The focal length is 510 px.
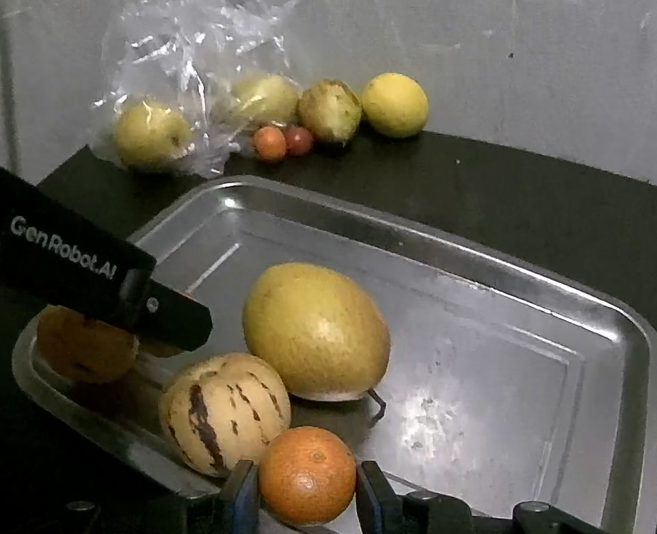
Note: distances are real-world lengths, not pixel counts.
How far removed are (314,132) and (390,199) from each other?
92 mm

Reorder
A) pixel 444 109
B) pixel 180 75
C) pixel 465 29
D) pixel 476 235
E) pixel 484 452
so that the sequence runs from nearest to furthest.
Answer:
pixel 484 452 < pixel 476 235 < pixel 180 75 < pixel 465 29 < pixel 444 109

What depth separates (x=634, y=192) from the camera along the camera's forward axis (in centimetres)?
39.3

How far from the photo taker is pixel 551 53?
38.1cm

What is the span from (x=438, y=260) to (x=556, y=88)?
0.23 m

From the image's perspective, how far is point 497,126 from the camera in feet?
1.42

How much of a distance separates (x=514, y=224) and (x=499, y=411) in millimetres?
161

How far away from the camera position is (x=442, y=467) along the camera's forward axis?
0.639ft

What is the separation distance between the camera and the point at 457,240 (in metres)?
0.29

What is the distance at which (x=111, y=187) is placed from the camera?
375mm

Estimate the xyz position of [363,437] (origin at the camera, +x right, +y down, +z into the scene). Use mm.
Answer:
(15, 71, 206)

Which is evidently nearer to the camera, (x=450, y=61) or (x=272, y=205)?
(x=272, y=205)

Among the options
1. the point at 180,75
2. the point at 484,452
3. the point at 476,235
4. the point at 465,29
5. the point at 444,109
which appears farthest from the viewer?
the point at 444,109

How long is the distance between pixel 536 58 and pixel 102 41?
41.3 centimetres

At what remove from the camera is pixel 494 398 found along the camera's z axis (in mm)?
222

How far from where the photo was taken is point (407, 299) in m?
0.27

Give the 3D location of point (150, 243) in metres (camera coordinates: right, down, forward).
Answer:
(-0.105, -0.016, 0.292)

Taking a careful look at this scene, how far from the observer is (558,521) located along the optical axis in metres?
0.08

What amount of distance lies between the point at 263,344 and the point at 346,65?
12.70 inches

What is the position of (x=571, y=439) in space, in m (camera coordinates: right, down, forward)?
(0.110, 0.073, 0.203)

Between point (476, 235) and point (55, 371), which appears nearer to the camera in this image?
point (55, 371)

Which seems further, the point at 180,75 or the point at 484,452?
the point at 180,75

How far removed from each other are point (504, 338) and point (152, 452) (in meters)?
0.18
